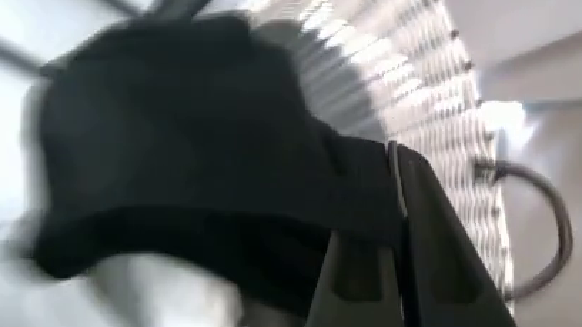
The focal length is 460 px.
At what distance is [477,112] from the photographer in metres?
0.44

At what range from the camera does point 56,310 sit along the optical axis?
0.64 meters

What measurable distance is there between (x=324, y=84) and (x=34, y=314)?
18.60 inches

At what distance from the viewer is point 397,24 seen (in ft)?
1.51

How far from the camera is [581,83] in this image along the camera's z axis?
101.9cm

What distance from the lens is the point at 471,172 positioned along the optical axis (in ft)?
1.49

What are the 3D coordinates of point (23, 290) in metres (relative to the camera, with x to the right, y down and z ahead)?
(-0.334, 0.161, 0.620)

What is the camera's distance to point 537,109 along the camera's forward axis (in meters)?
1.18

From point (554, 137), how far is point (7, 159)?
3.712ft

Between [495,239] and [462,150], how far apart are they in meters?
0.10

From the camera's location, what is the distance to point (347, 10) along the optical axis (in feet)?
1.55

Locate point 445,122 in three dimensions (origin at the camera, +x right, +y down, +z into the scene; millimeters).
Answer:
(164, -44, 473)

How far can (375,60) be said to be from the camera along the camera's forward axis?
1.665 feet

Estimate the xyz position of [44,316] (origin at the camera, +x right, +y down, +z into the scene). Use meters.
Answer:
(-0.314, 0.197, 0.630)

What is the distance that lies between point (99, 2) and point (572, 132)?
1.05 meters

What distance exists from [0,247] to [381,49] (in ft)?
1.72

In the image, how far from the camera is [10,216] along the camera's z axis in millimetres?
625
